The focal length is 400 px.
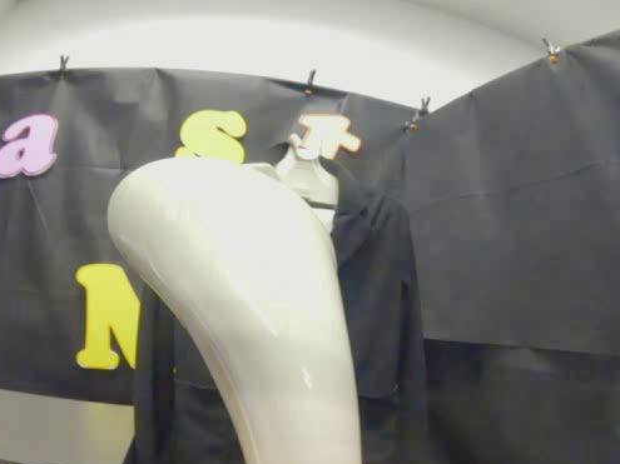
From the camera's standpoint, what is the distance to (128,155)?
73.5 centimetres

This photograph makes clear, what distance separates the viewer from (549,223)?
47.8cm

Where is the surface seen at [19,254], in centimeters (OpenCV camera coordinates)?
(-56.2, 1.2, 63.5)

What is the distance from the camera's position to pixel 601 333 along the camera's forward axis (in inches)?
14.65

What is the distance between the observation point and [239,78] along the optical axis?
840 mm

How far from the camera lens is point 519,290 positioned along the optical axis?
19.79 inches

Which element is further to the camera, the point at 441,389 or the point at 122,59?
the point at 122,59

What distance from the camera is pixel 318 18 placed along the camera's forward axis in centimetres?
95.6

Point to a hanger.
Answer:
(311,171)

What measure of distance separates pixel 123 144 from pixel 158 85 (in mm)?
179

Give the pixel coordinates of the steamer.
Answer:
(259,360)

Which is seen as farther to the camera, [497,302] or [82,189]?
[82,189]

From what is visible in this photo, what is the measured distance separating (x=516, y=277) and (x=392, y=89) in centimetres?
67.5

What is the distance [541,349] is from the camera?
17.87 inches

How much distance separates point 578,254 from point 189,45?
35.66 inches

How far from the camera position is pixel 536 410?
43.0cm

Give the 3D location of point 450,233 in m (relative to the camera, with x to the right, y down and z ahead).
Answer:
(0.241, -0.005, 0.673)

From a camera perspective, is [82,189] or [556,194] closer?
[556,194]

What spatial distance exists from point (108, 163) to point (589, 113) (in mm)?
812
